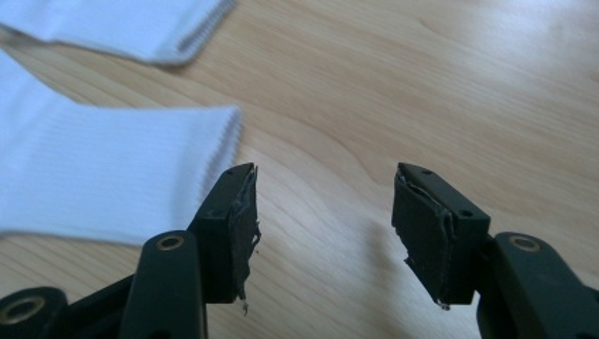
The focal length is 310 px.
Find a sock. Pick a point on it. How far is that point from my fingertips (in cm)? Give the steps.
Where the fingertips would meet: pixel (323, 187), depth ~ 11.2 cm
Sock: pixel (153, 31), depth ~ 18.5 cm
Ahead = object depth - fingertip depth = 18.5 - 11.2 = 7.3 cm
Right of the fingertips ~ -9.7 cm
Down from the fingertips ~ -9.0 cm
Straight-line distance = sqrt(ahead**2 + right**2 + down**2) = sqrt(7.3**2 + (-9.7)**2 + (-9.0)**2) = 15.1 cm
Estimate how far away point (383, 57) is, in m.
0.173
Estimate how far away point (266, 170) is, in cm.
14.7
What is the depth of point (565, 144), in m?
0.142
